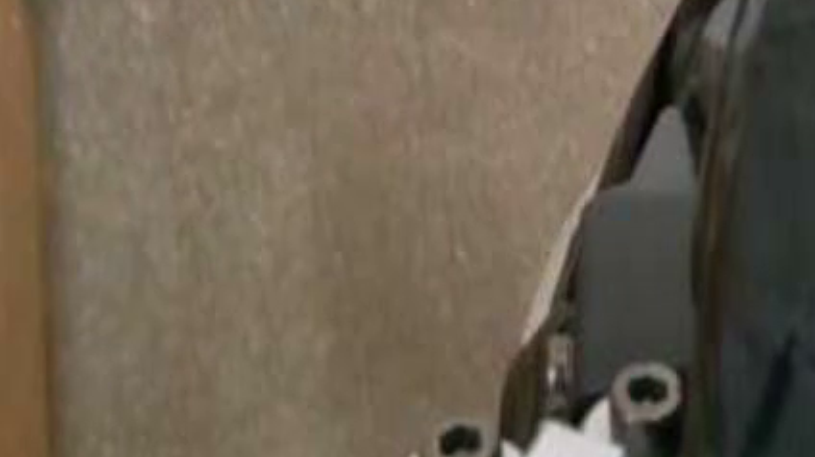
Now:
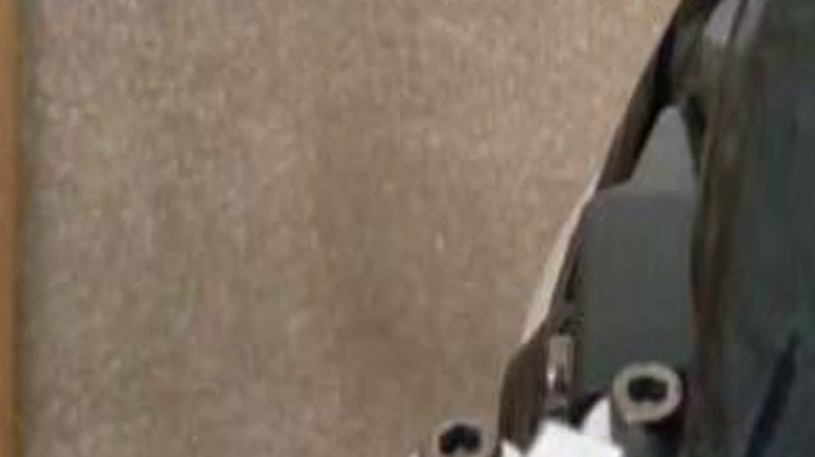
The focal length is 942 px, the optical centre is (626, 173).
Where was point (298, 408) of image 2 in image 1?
[329, 427]
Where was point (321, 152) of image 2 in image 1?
[341, 172]
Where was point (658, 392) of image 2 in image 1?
on the gripper
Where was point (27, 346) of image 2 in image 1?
[58, 385]
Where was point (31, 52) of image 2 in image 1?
[49, 93]
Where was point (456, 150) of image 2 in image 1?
[473, 162]
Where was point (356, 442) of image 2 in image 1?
out of view
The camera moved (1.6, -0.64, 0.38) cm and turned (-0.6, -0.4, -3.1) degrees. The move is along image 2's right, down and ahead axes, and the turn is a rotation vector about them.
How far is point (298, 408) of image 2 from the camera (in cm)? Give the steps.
Match in image 1: (329, 427)
Lens distortion: small, but non-square pixels can throw off triangulation
Depth by eye ≈ 54.7 cm
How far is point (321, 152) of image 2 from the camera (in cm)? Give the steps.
Match in image 1: (341, 172)
Lens distortion: small
Without the rotation = (341, 172) rotated by (0.6, 0.4, 3.1) degrees = (349, 147)
Parallax in x = 349 − 321 = 28 px
Pixels from centre = 349 − 626 = -277 px
Depth = (focal length × move right − pixels from centre × move ahead) / parallax = (942 × 1.6 − (-277) × 0.38) / 28 = (1507.2 − (-105.26)) / 28 = 1612.46 / 28 = 57.6 cm
